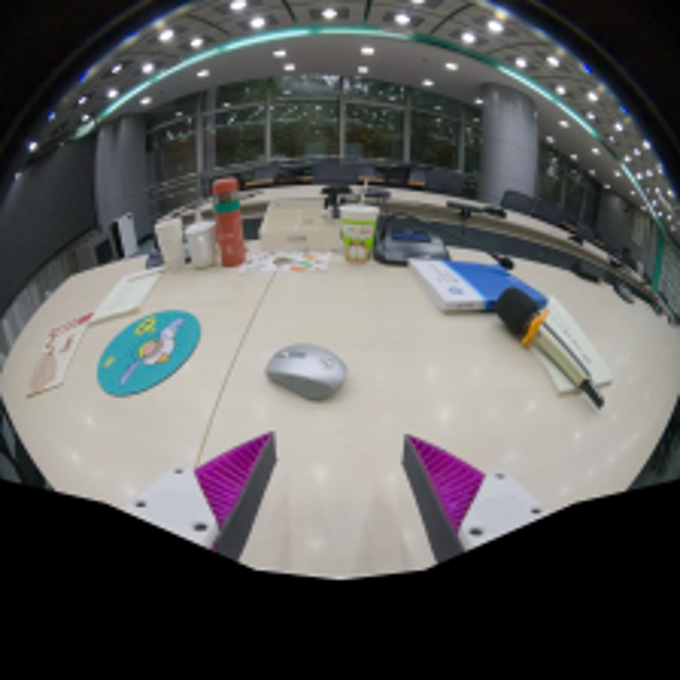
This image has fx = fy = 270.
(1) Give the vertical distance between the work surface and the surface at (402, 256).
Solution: 22 mm.
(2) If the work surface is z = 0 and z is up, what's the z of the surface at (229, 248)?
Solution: 50 mm.
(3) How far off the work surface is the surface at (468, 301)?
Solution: 25 mm.
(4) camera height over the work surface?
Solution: 241 mm.
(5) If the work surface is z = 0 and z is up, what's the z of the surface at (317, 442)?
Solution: 0 mm.
